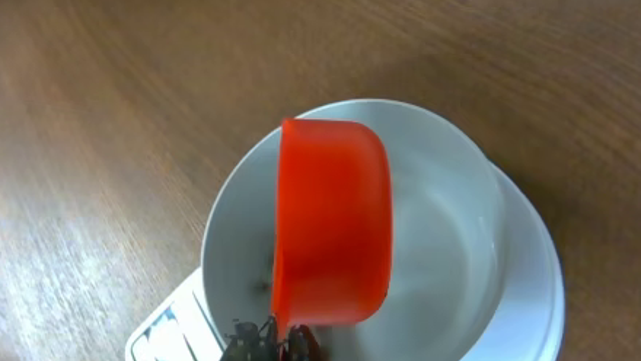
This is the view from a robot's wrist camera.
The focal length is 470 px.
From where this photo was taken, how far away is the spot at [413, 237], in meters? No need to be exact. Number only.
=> 0.22
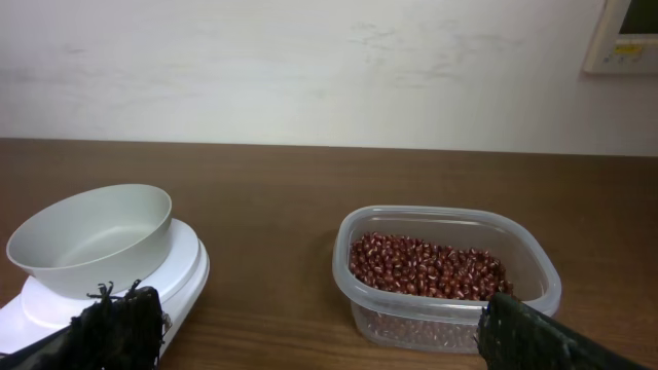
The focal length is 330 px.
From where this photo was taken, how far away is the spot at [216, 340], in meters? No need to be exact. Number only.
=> 0.28
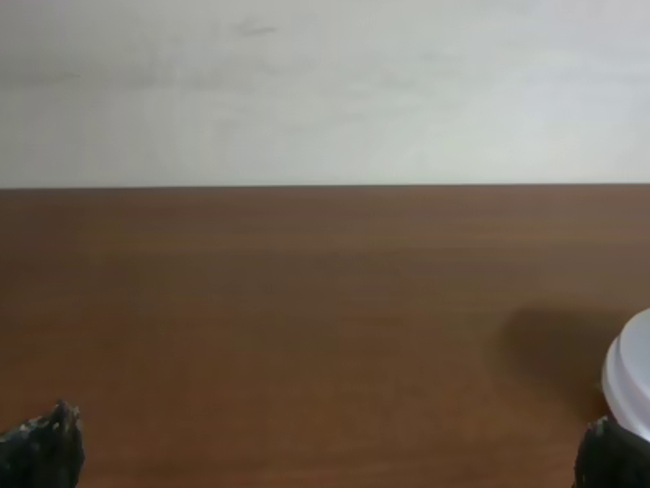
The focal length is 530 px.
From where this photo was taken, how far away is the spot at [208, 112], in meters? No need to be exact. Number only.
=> 0.59
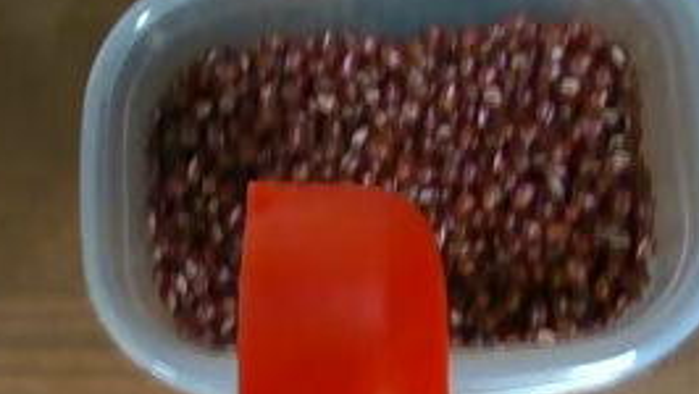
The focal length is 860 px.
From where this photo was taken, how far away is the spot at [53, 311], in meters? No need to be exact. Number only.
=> 0.30
